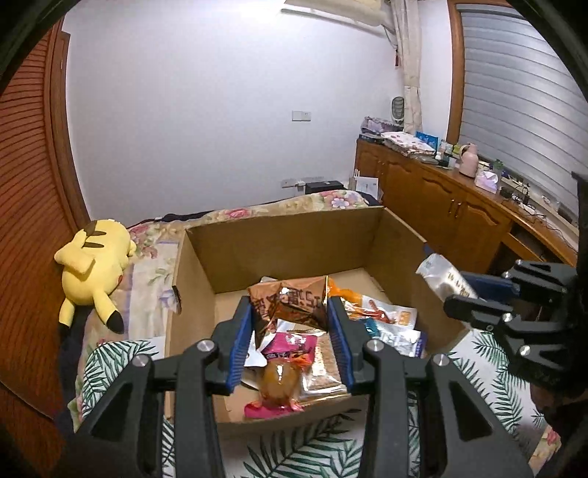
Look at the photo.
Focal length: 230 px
> Looking at this photo, what's the depth of pixel (388, 265)? Round it. Say it as you would aloud.
Fourteen inches
> Give the depth of the open cardboard box at (205, 264) relative to the camera. Round it. Say it as you would aloud.
Twelve inches
> What's the range from the camera to pixel (364, 167)? Round it. Say it as you would aloud.
Eighty inches
> Find out if pixel (191, 362) is farther than 1.1 inches from the camera
Yes or no?
Yes
> Depth estimate for pixel (370, 202), please. Round it. Say it as you would aloud.
Fifty-two inches
> Let me check the distance from the open cardboard box at (205, 264) to pixel (191, 362). Round it. Say it as you would aloud.
Ten inches
